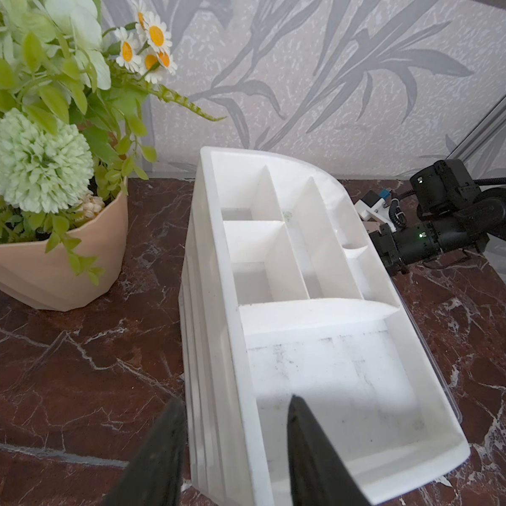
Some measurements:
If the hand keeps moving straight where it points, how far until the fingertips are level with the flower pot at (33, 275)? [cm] 18.0 centimetres more.
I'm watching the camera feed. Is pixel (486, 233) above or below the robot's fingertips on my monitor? Pixel (486, 233) appears above the robot's fingertips in the photo.
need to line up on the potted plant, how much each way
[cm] Just 13.5 centimetres to the left and 7.3 centimetres up.
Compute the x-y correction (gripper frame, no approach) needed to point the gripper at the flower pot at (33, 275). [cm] In the gripper's own frame, pointing the fingers straight at the flower pot at (33, 275) calls for a shift of 20.2 centimetres to the left and 5.9 centimetres down.
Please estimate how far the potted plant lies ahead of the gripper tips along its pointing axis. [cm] About 11.9 centimetres, forward only.
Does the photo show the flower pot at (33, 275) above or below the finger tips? In the photo, the flower pot at (33, 275) is above the finger tips.
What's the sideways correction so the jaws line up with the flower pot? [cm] 20.2 centimetres to the left or so.
